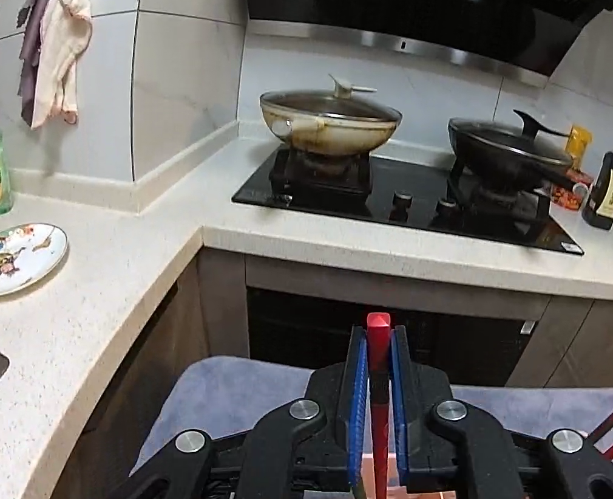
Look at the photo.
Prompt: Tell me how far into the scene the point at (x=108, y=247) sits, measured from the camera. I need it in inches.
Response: 21

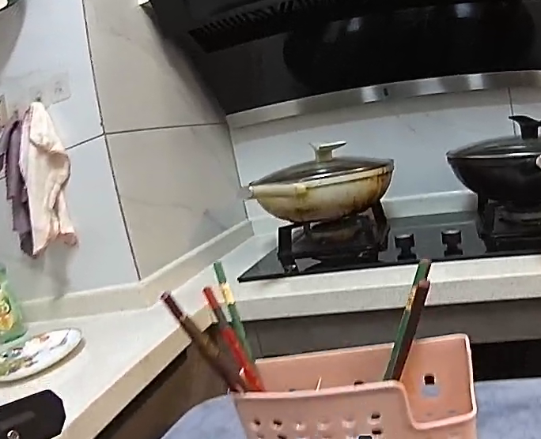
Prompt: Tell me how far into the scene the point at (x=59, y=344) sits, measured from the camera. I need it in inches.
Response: 32

